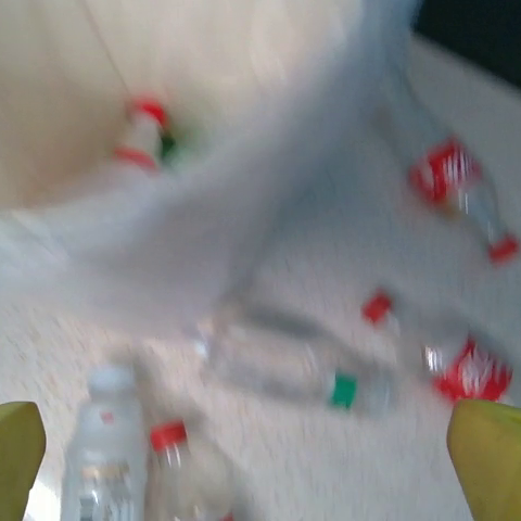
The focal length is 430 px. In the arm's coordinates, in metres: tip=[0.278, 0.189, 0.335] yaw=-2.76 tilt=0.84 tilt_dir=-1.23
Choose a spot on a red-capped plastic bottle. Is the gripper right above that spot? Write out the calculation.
Red-capped plastic bottle: at (440, 347)
Going straight down, the gripper lands at: (229, 430)
Offset right in the image ≈ 0.196 m
Offset up in the image ≈ 0.069 m
Image right, in the arm's axes = (cos(yaw), sin(yaw)) = (cos(-2.76), sin(-2.76)) = (-0.928, -0.372)
Image up, in the arm's axes = (-sin(yaw), cos(yaw)) = (0.372, -0.928)
Move = offset right · image right + offset up · image up = 0.196 · (-0.928, -0.372) + 0.069 · (0.372, -0.928) = (-0.156, -0.137) m
Goal = tip + move = (0.278, 0.189) + (-0.156, -0.137) = (0.122, 0.052) m
Distance to move = √((-0.156)² + (-0.137)²) = 0.208 m
Lined up (within 0.02 m)? 0.208 ≥ 0.02, so no
